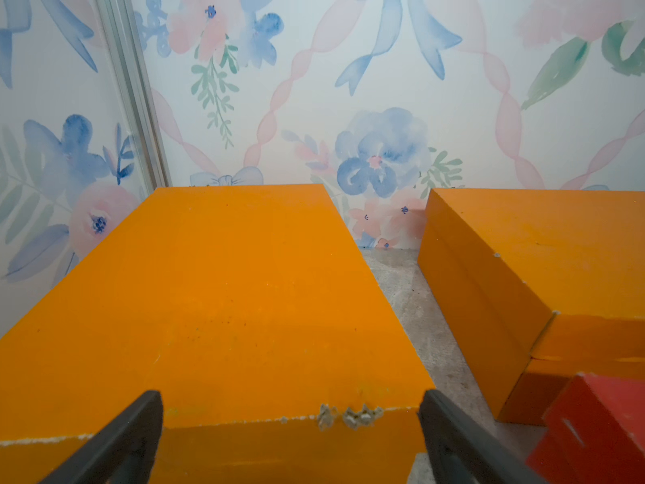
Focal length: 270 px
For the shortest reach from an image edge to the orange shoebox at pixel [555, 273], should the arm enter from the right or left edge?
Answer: Right
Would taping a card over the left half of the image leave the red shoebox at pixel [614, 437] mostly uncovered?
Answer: Yes
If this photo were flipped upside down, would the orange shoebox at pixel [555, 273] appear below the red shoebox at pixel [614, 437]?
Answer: Yes
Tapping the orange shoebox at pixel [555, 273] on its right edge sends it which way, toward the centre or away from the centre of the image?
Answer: Toward the centre
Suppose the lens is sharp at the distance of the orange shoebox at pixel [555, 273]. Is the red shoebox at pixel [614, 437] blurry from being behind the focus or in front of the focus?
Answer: In front of the focus
